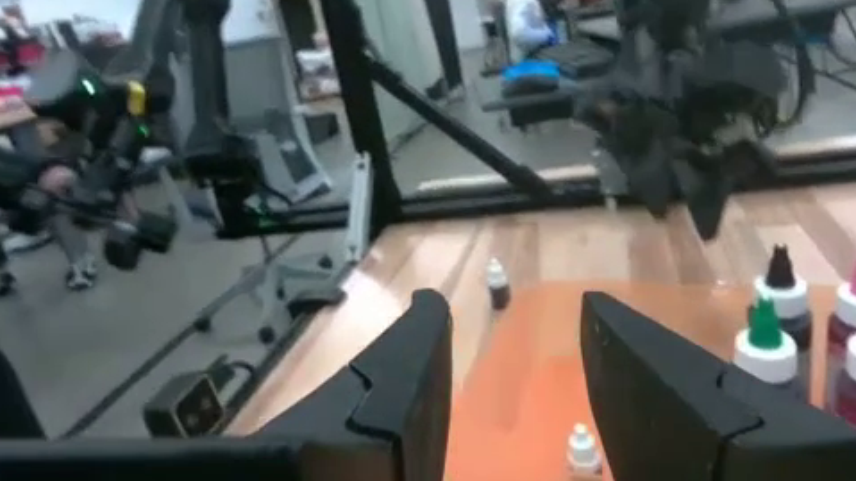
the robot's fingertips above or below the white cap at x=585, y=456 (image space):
above
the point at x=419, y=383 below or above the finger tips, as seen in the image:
below
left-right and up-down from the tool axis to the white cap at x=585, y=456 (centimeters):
right 5.8 / down 18.2
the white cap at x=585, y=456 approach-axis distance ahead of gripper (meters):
0.155
